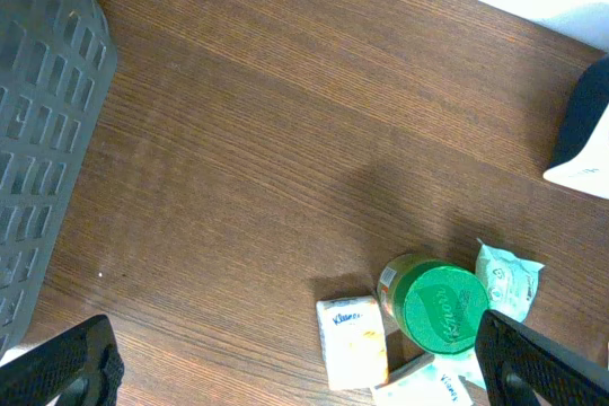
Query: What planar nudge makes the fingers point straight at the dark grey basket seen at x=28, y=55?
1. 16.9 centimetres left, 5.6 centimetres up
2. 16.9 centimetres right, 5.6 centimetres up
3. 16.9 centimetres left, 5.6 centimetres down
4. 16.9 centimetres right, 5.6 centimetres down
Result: 1
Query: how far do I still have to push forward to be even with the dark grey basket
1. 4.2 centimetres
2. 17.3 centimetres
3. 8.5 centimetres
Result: 2
